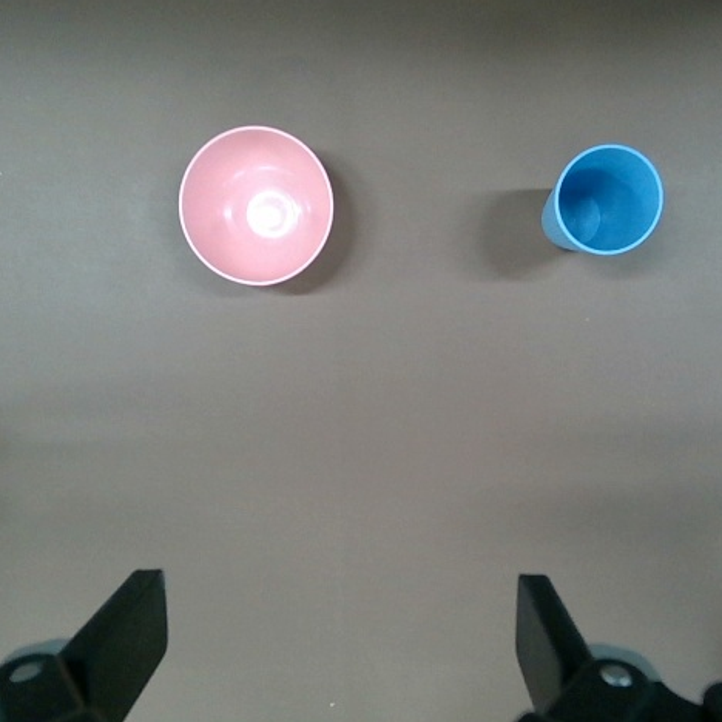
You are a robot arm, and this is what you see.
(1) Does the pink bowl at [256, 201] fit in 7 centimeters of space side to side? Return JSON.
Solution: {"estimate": false}
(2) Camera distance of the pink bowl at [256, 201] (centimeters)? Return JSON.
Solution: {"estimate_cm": 56.0}
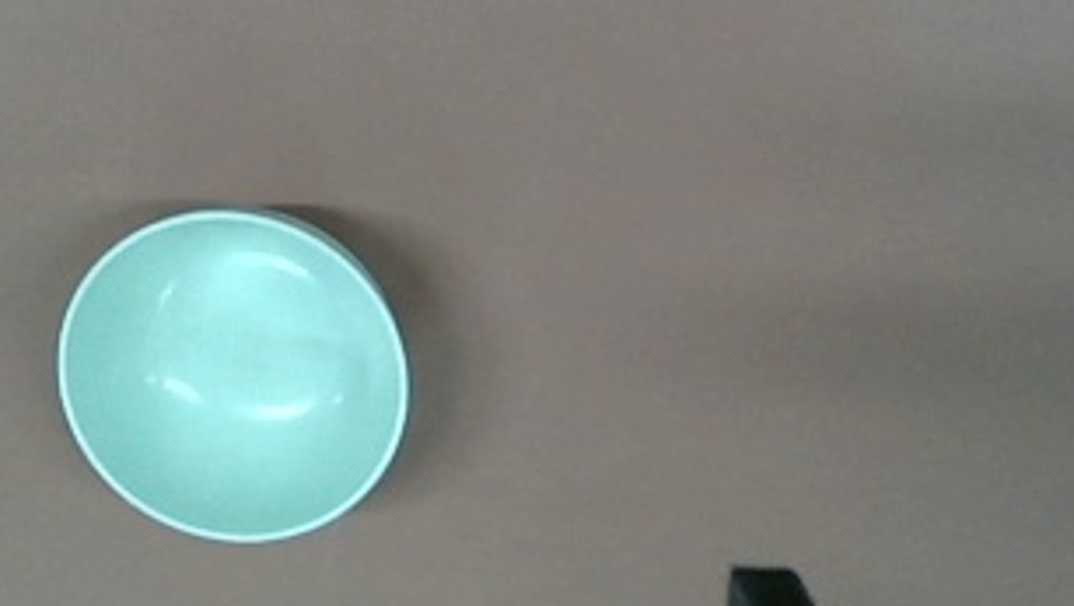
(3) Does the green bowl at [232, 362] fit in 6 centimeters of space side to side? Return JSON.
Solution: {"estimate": false}
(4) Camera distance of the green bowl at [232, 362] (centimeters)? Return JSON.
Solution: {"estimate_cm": 56.4}
